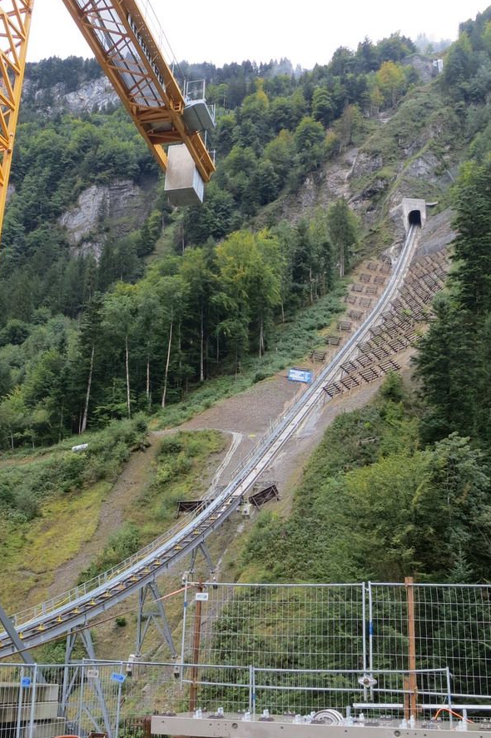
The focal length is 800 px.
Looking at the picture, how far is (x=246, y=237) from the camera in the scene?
6361 centimetres

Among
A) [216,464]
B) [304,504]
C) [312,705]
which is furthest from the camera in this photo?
[216,464]

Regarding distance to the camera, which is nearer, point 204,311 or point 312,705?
point 312,705

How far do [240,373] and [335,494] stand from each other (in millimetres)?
30456

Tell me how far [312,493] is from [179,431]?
1544 centimetres

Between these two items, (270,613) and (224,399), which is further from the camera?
(224,399)

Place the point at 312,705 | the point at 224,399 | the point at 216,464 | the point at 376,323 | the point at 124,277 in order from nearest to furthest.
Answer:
the point at 312,705 → the point at 216,464 → the point at 224,399 → the point at 376,323 → the point at 124,277

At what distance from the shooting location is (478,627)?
37.7 feet

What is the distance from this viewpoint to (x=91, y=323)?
171 feet

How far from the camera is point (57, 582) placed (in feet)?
103

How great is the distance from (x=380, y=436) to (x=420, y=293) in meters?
33.1

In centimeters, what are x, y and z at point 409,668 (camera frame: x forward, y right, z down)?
(961, 196, 357)

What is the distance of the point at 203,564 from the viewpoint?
2828 centimetres

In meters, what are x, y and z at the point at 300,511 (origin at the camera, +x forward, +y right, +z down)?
(26.96, 1.83, 4.78)

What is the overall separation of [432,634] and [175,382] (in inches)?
1704

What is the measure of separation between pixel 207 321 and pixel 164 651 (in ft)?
116

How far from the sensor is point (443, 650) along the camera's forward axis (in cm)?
1153

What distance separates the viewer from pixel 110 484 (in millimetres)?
38233

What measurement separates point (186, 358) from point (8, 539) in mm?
22246

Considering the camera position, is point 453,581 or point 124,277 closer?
point 453,581

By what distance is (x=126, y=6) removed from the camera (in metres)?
22.1

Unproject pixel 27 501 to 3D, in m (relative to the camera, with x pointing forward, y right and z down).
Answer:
(37.92, -10.45, 6.34)

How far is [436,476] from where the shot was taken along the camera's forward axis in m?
17.8
